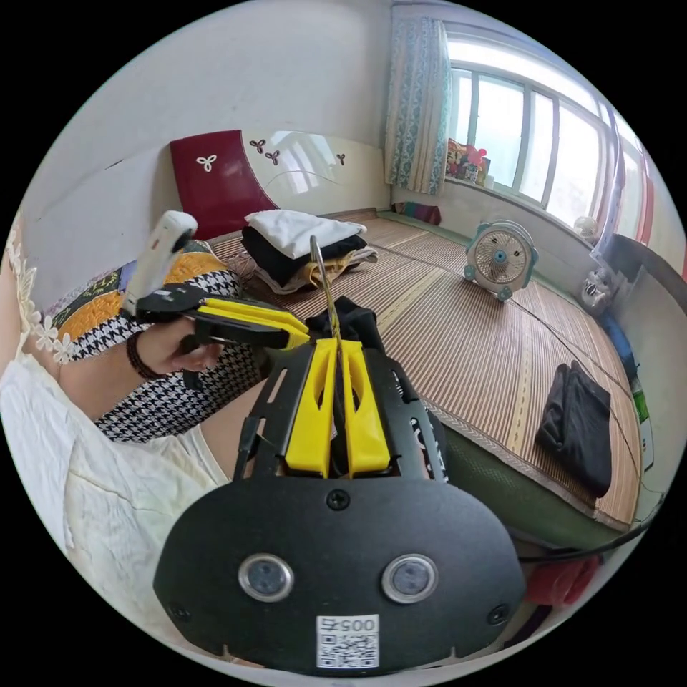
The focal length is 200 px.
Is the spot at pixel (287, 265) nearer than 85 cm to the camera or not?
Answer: Yes.
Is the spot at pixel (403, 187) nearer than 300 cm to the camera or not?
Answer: Yes.
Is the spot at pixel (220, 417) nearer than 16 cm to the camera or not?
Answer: No.
